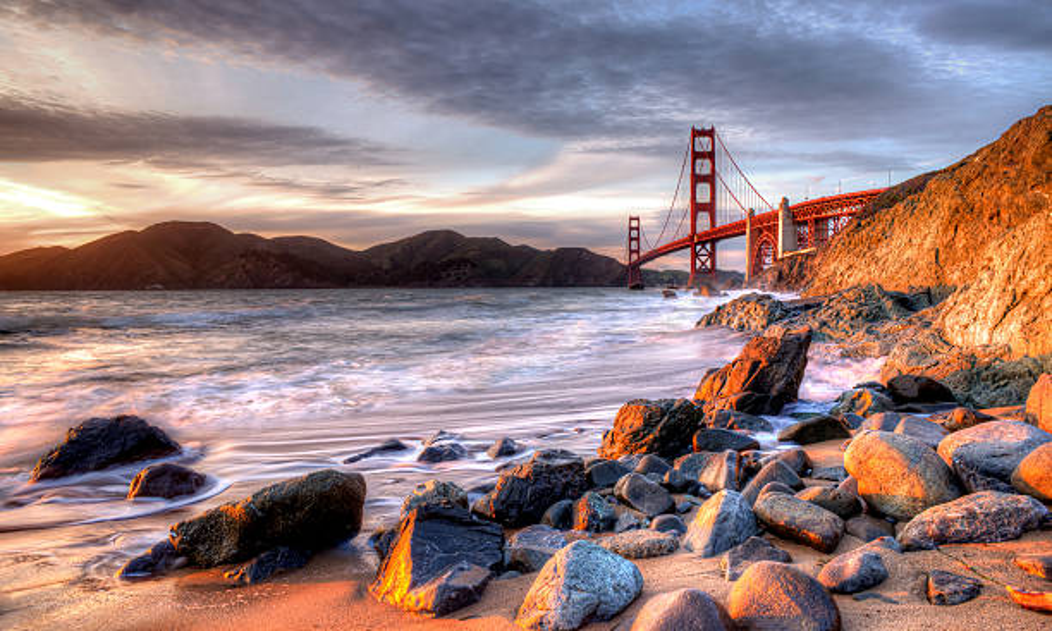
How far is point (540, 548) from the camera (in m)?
2.122
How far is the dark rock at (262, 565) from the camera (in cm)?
222.7
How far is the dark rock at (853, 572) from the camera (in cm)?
154.3
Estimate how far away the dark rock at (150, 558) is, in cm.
231.4
